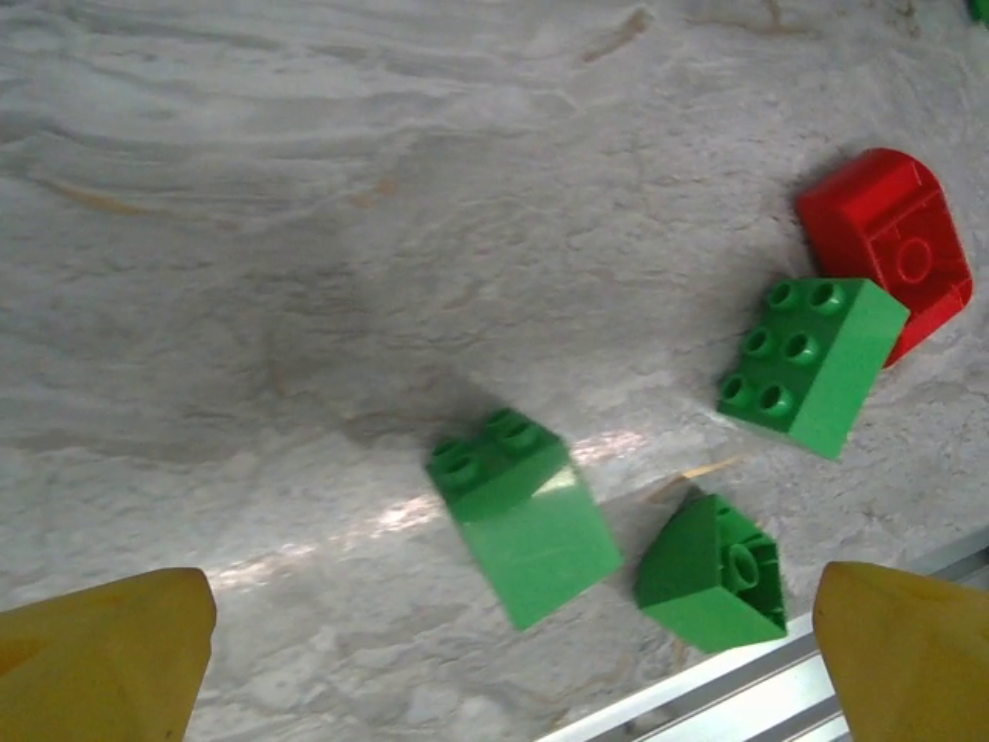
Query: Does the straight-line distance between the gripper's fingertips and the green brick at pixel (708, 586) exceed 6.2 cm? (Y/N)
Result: Y
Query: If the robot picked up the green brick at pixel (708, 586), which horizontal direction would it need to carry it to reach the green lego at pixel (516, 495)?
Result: Left
